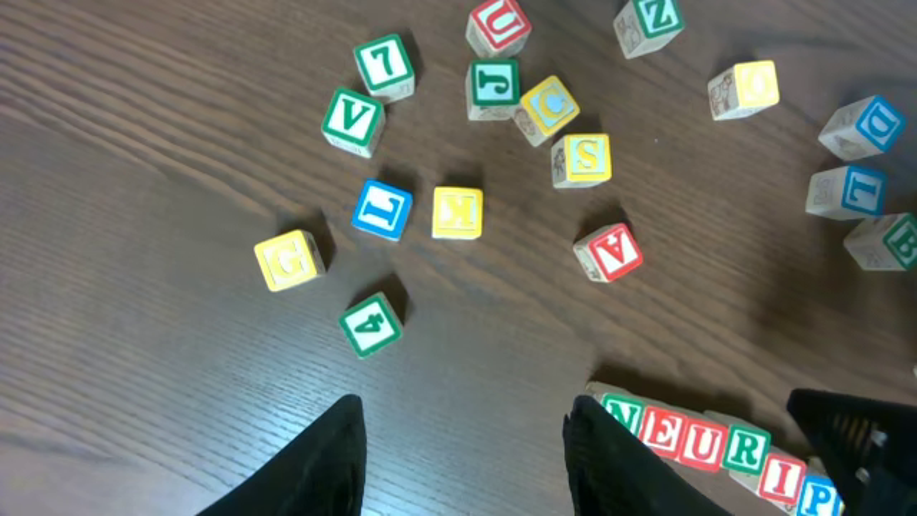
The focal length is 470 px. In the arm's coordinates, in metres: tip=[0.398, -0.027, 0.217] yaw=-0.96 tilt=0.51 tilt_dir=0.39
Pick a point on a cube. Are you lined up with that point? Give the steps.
Cube: at (611, 251)
Going straight down, the gripper lands at: (418, 322)
Error right in the image ≈ 0.121 m
Error up in the image ≈ 0.047 m
Image right, in the arm's axes = (cos(yaw), sin(yaw)) = (cos(-0.96), sin(-0.96)) = (0.574, -0.819)
Image up, in the arm's axes = (-sin(yaw), cos(yaw)) = (0.819, 0.574)
Move = error right × image right + error up × image up = 0.121 × (0.574, -0.819) + 0.047 × (0.819, 0.574) = (0.108, -0.072) m
New position = tip + move = (0.398, -0.027) + (0.108, -0.072) = (0.506, -0.099) m
Length of the move = √(0.108² + (-0.072)²) = 0.130 m
Lined up (within 0.02 m)? 0.130 ≥ 0.02, so no
